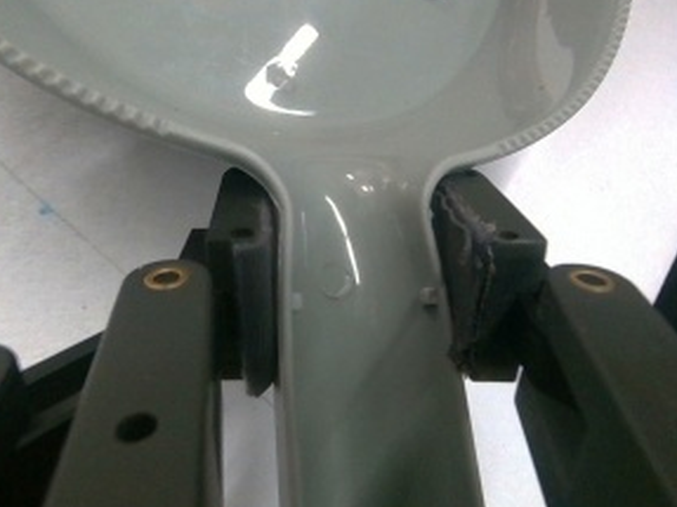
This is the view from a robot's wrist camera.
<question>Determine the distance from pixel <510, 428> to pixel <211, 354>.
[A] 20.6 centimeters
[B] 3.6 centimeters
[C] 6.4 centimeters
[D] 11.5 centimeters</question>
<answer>D</answer>
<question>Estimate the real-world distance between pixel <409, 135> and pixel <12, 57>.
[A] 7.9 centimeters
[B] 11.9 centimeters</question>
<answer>A</answer>
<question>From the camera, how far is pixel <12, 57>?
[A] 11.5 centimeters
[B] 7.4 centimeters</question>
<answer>B</answer>
